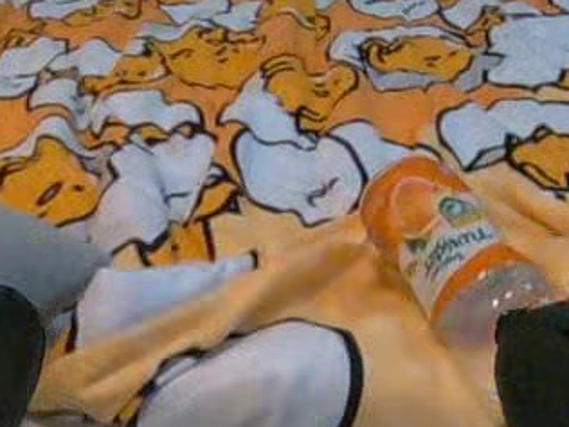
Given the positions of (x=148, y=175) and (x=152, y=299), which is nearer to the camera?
(x=152, y=299)

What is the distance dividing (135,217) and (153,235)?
26mm

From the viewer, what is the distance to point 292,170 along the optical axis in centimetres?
58.1

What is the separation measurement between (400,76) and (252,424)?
19.37 inches

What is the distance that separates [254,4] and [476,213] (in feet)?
2.197

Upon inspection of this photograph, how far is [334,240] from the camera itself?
43.2 centimetres

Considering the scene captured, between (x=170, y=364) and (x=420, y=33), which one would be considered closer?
(x=170, y=364)

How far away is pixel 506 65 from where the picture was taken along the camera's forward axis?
2.492 ft

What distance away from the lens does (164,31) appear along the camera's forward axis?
2.943ft

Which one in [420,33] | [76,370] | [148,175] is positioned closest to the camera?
[76,370]

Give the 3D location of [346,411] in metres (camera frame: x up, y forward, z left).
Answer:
(-0.088, 0.329, -0.027)

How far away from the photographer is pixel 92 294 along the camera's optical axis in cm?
35.1

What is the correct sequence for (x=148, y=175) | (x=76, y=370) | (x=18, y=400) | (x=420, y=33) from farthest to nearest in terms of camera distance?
(x=420, y=33) > (x=148, y=175) > (x=76, y=370) > (x=18, y=400)

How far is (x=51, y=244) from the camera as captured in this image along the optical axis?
385 millimetres

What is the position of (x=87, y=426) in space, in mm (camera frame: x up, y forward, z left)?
(-110, 368, 101)

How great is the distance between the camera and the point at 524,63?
76.1 cm

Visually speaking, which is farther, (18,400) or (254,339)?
(254,339)

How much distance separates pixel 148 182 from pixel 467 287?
0.878 feet

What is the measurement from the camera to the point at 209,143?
0.624 m

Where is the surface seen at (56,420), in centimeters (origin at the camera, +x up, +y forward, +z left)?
(-10.8, 37.2, 11.9)

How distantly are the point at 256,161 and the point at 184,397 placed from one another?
0.932 feet

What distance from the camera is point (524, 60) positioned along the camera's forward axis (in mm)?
771

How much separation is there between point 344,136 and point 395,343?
1.006 feet
